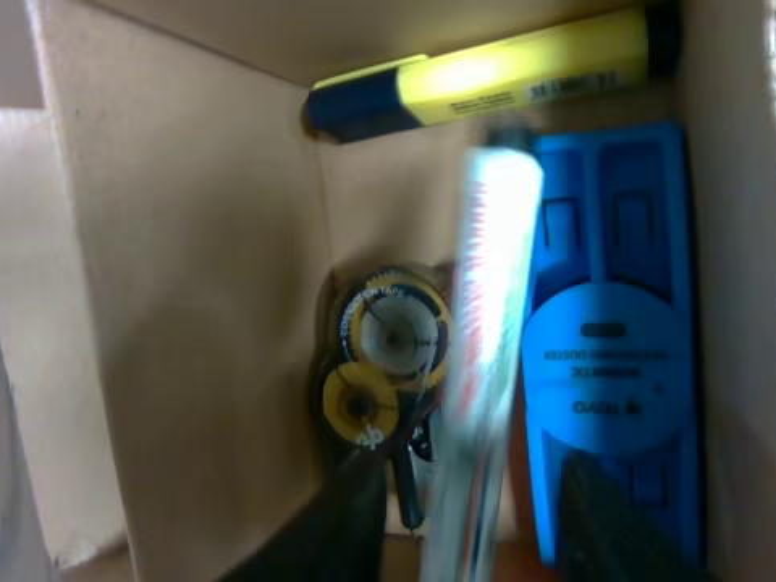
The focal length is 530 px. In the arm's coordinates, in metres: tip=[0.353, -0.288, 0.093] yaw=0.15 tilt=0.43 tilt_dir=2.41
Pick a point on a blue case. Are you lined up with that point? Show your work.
Blue case: at (610, 350)
Where the gripper would land: (462, 477)
Error right in the image ≈ 0.024 m
Error up in the image ≈ 0.010 m
Image right, in the arm's axes = (cos(yaw), sin(yaw)) = (cos(0.15), sin(0.15)) = (0.989, 0.149)
Image up, in the arm's axes = (-sin(yaw), cos(yaw)) = (-0.149, 0.989)
Move = error right × image right + error up × image up = 0.024 × (0.989, 0.149) + 0.010 × (-0.149, 0.989) = (0.022, 0.013) m
New position = tip + move = (0.353, -0.288) + (0.022, 0.013) = (0.375, -0.275) m
Distance to move = √(0.022² + 0.013²) = 0.026 m
Lined up (within 0.02 m)? 0.026 ≥ 0.02, so no
